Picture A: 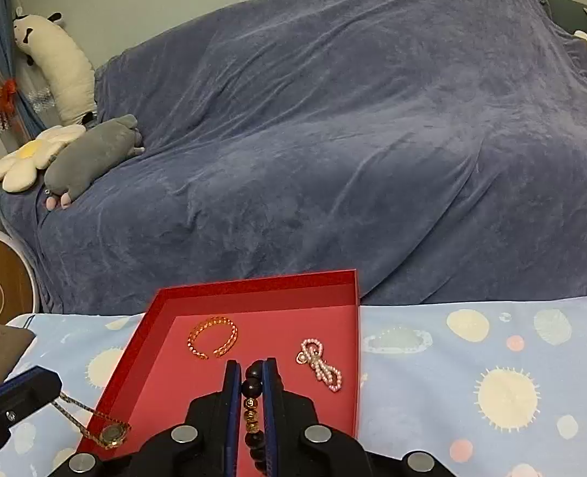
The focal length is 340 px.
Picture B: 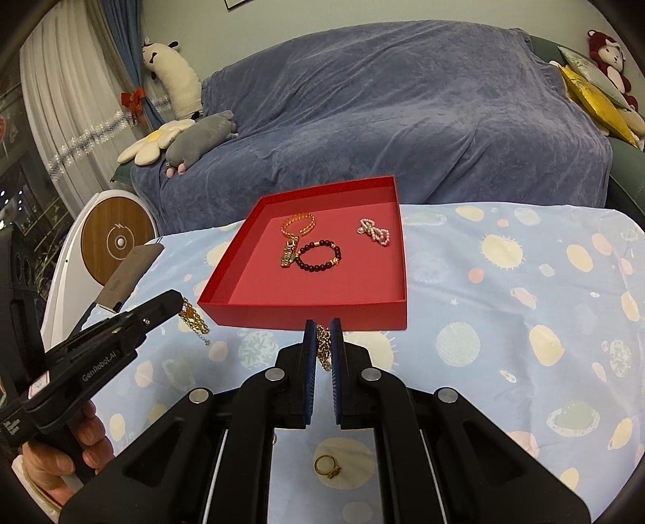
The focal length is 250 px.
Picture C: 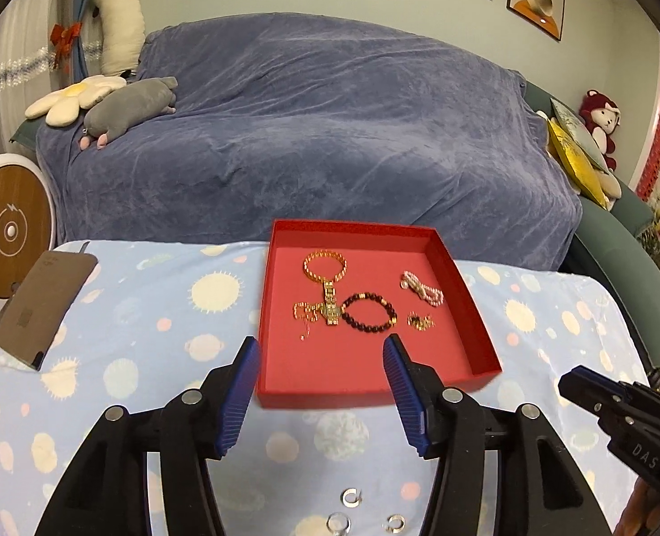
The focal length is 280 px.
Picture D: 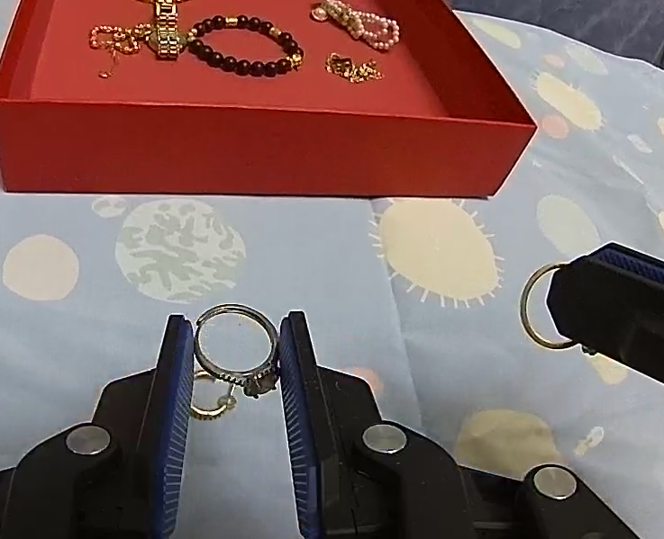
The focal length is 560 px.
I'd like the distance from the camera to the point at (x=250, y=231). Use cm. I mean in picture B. 39.6 cm
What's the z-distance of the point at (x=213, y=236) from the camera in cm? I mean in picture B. 46.7 cm
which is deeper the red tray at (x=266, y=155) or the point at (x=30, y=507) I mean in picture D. the red tray at (x=266, y=155)
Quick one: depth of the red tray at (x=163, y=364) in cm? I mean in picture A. 34.2 cm
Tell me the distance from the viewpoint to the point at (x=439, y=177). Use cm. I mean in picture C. 76.7 cm
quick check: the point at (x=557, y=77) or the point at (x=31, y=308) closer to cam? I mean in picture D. the point at (x=31, y=308)
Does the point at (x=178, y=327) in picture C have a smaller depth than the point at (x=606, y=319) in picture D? nope
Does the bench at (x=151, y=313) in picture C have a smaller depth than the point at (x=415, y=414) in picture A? nope
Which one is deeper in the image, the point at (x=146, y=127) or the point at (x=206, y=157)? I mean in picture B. the point at (x=146, y=127)
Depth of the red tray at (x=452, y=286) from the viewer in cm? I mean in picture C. 34.2 cm
